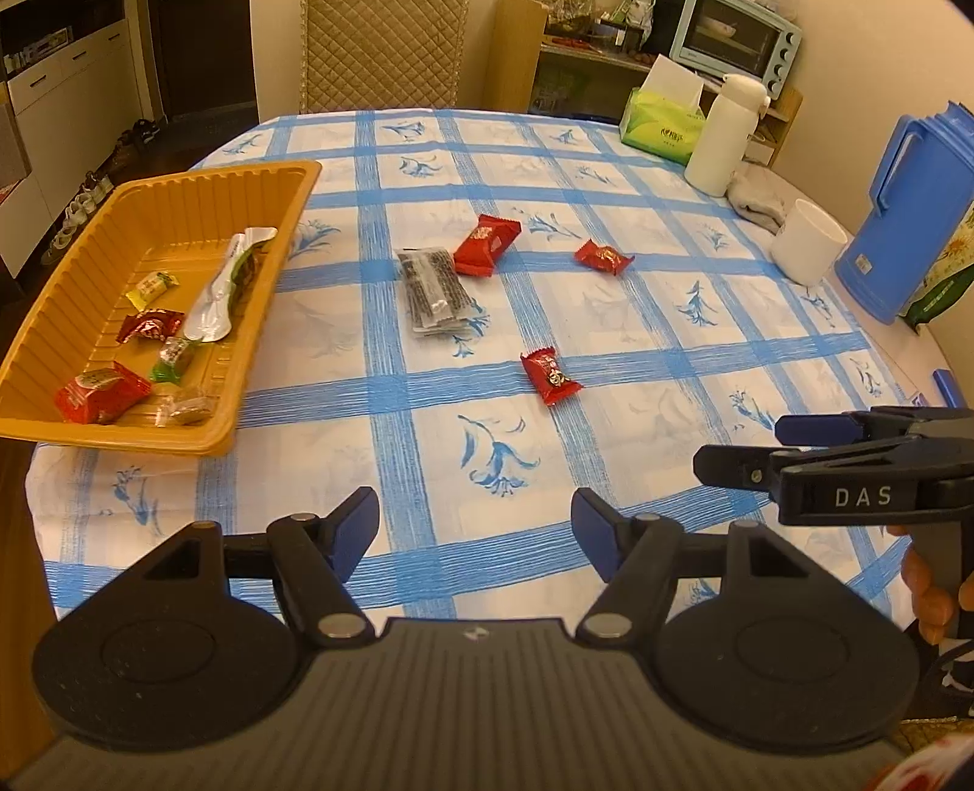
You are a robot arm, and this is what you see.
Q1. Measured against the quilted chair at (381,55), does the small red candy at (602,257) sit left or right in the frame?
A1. Right.

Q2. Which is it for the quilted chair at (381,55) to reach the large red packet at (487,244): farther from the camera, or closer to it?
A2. Closer.

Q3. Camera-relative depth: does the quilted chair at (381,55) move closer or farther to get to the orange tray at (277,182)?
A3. Closer.

